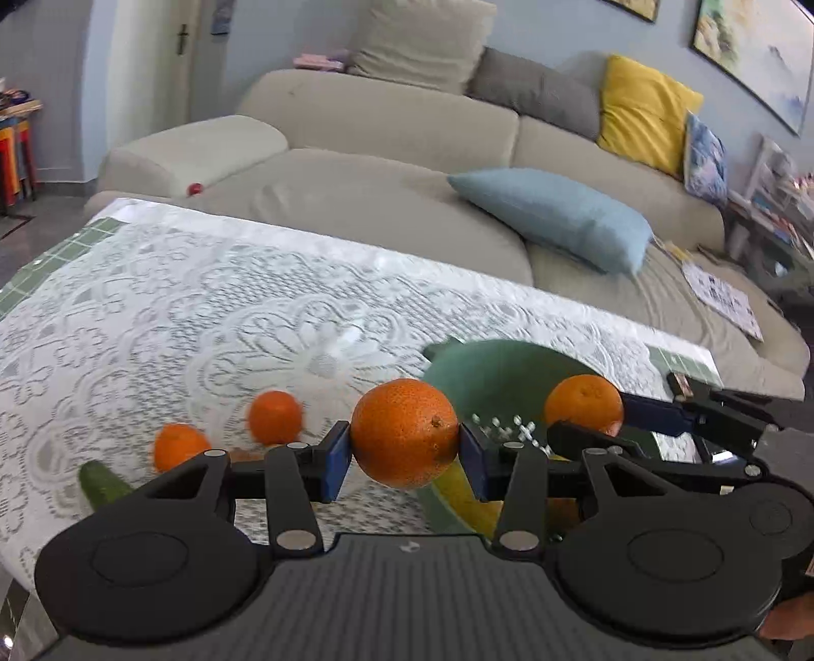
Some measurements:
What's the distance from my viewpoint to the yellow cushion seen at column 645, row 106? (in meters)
The depth is 0.984 m.

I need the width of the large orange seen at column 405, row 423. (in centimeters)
4.0 cm wide.

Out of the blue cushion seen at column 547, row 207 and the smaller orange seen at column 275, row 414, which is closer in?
The closer one is the smaller orange.

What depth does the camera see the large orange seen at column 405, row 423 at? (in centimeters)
13.5 cm from the camera.

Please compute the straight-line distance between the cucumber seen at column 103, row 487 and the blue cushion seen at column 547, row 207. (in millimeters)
About 808 mm, straight-line.

